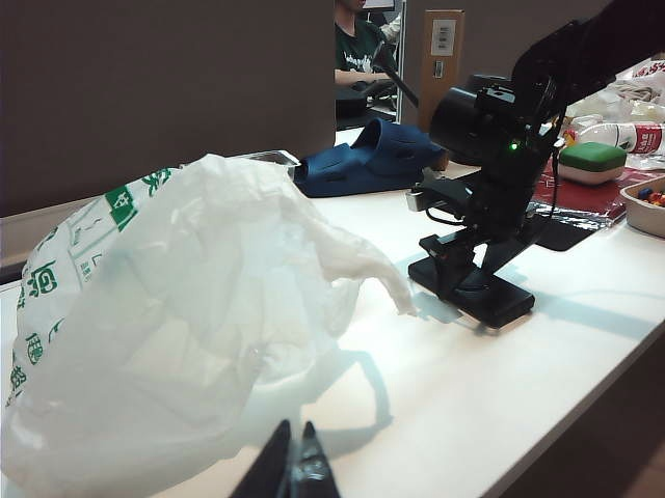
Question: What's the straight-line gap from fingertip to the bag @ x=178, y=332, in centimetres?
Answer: about 24.2 cm

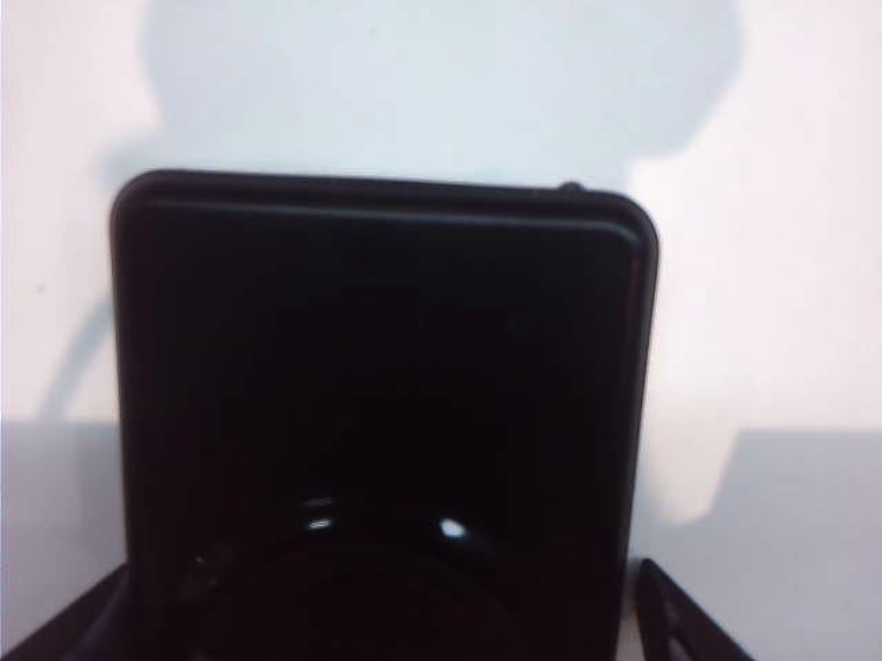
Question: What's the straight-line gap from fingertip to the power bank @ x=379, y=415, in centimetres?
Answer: about 3.0 cm

